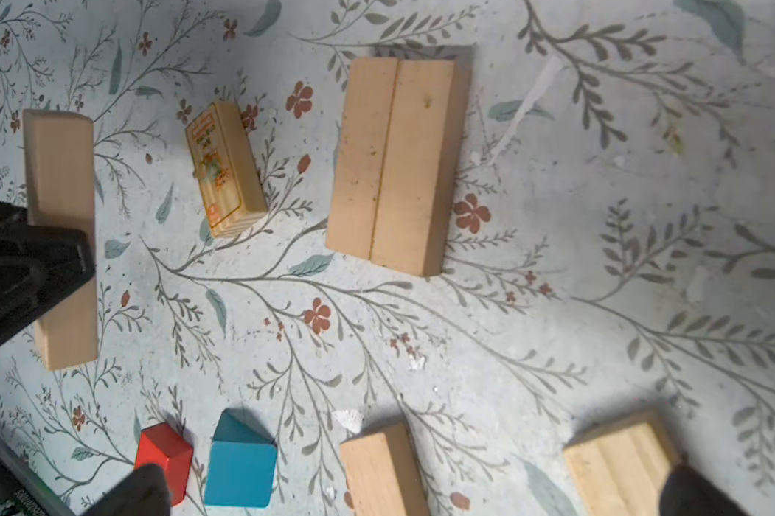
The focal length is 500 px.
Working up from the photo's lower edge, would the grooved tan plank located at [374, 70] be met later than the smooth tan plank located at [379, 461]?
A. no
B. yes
B
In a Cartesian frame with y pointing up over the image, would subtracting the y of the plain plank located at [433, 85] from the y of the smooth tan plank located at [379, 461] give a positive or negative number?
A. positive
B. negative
B
